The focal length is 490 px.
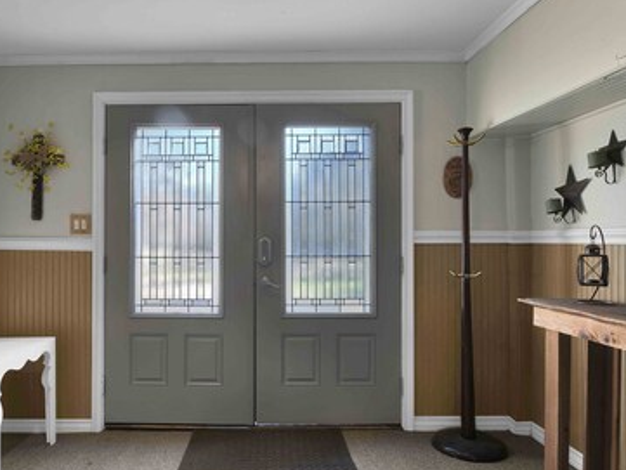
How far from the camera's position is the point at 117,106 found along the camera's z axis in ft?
10.4

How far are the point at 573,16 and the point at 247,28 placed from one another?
1612 mm

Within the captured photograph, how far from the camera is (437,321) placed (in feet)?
10.9

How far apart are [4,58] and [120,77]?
2.55 ft

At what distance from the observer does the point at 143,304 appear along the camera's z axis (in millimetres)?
3151

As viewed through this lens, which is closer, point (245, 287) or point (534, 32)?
point (534, 32)

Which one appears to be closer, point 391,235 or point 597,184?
point 597,184

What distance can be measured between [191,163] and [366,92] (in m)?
1.23

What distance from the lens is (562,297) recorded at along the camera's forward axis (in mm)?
2924

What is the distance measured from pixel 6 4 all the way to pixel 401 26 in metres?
2.15

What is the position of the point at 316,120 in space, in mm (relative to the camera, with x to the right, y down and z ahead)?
(-2, -738, 3308)

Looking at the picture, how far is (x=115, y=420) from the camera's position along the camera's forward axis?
10.1ft

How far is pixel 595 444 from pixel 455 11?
2.31 metres

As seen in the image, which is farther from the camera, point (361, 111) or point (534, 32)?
point (361, 111)

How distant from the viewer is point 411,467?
2.73 metres

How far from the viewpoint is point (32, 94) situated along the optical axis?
312 cm

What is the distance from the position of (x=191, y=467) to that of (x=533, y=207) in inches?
103

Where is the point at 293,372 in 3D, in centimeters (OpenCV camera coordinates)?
(-14, 91, 322)

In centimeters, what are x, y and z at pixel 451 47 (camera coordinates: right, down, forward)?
(85, -117, 335)

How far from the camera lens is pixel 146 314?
313 cm

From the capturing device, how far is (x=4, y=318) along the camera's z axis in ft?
9.84
